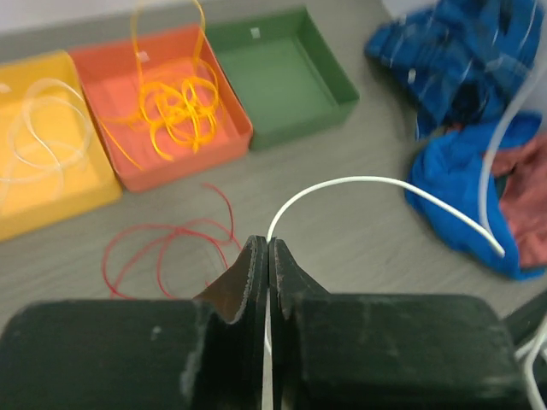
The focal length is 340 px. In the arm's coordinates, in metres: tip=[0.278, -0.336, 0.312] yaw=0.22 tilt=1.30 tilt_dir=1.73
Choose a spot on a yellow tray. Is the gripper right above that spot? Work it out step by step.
Yellow tray: pixel (32, 209)
Where the gripper would land: (222, 316)
Offset right in the picture ≈ -0.218 m
Offset up in the picture ≈ 0.105 m
Picture right, in the arm's axes = (cos(yaw), sin(yaw)) = (cos(0.22), sin(0.22)) = (0.976, 0.218)
Picture up, in the arm's axes = (-sin(yaw), cos(yaw)) = (-0.218, 0.976)
Move = offset right × picture right + offset up × picture up = -0.218 × (0.976, 0.218) + 0.105 × (-0.218, 0.976) = (-0.236, 0.055) m
Target = tip + move = (0.278, -0.336) + (-0.236, 0.055) = (0.042, -0.281) m
Length of the move = √((-0.236)² + 0.055²) = 0.242 m
Lined up (within 0.02 m)? 0.242 ≥ 0.02, so no
